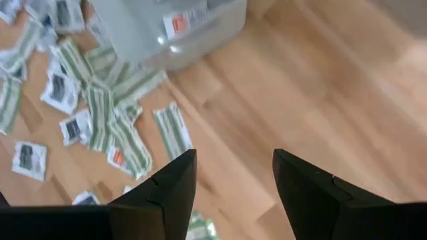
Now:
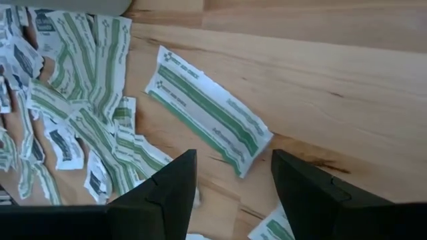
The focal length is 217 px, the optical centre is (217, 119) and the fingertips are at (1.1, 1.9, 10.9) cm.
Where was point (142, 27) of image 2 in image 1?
[170, 83]
